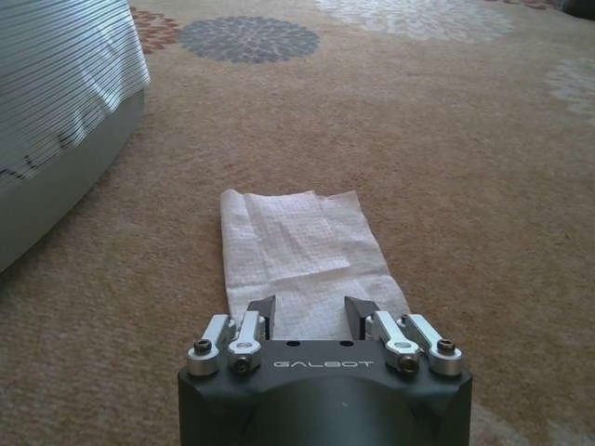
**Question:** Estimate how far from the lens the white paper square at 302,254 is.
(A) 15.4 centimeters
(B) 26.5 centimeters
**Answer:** (B) 26.5 centimeters

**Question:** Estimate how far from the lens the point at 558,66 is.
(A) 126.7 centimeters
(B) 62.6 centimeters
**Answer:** (B) 62.6 centimeters

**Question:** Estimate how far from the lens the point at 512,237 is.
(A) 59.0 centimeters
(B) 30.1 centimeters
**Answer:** (B) 30.1 centimeters

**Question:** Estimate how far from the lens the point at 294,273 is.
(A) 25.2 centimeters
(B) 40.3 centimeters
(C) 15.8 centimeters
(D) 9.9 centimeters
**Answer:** (A) 25.2 centimeters

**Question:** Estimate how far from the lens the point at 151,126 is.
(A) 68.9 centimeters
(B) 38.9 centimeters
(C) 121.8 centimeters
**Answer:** (B) 38.9 centimeters

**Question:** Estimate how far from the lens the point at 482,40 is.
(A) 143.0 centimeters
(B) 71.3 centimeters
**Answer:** (B) 71.3 centimeters

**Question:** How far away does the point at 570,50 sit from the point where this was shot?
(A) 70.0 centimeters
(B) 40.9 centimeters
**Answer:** (A) 70.0 centimeters

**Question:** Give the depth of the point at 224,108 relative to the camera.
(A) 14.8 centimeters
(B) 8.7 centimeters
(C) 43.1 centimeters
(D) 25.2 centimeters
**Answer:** (C) 43.1 centimeters

